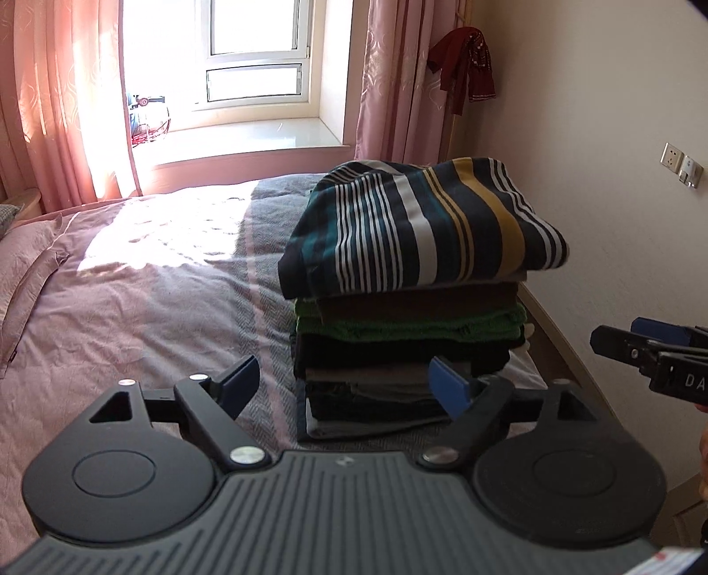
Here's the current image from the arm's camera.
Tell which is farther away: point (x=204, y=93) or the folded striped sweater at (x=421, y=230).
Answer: My answer is point (x=204, y=93).
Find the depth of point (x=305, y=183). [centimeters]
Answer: 107 centimeters, roughly.
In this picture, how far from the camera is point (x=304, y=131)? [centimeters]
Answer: Roughly 180 centimeters.
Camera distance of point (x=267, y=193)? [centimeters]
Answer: I'd say 101 centimeters.
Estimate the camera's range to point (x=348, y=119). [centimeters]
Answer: Roughly 154 centimeters from the viewpoint.
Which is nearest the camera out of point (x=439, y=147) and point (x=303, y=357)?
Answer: Point (x=303, y=357) is the nearer one.
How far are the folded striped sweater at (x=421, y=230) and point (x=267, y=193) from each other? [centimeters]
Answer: Looks like 80 centimeters.
